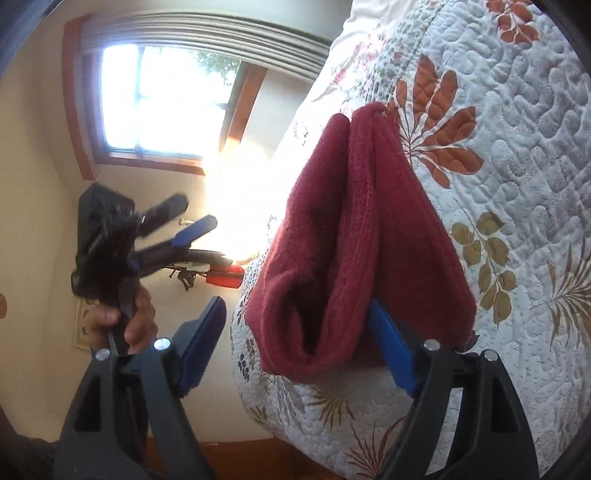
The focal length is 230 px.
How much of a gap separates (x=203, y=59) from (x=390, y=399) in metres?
2.150

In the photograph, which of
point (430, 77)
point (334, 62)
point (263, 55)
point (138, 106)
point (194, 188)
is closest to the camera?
point (430, 77)

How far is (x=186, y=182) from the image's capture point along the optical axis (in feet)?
7.579

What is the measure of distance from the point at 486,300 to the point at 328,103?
2.901ft

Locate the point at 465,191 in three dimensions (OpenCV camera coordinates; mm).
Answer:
(148, -45, 155)

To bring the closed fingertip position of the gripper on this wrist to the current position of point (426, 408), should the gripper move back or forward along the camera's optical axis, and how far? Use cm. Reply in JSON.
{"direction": "back", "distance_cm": 8.6}

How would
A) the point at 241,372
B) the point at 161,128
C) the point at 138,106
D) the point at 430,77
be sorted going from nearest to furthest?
1. the point at 430,77
2. the point at 241,372
3. the point at 138,106
4. the point at 161,128

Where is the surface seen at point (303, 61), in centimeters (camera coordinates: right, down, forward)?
(4.6, -125.2, 119.5)

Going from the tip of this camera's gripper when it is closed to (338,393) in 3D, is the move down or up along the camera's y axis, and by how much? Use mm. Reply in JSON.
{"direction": "down", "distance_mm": 125}

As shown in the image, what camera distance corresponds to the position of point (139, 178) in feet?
6.897

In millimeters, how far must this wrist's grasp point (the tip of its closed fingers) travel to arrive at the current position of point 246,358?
559

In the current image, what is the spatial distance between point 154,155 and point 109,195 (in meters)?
2.415

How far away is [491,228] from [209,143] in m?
2.431

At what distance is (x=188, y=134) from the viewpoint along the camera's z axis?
1.927m

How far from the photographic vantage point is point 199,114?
1749mm

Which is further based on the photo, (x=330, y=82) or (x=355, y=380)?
(x=330, y=82)

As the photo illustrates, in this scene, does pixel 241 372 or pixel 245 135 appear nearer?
pixel 241 372

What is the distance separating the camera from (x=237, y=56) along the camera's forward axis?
111.2 centimetres

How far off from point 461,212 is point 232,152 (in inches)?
87.97

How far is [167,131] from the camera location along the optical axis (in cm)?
182.4

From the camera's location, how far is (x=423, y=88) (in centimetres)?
16.9

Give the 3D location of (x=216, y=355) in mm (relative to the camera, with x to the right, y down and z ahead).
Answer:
(-897, 1258, 2195)

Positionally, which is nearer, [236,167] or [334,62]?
[334,62]

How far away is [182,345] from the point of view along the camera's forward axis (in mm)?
75

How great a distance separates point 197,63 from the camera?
129.0 centimetres

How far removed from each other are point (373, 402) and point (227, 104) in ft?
7.086

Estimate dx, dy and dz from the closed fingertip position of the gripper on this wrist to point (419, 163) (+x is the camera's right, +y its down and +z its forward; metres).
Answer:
(0.113, -0.111, 0.051)
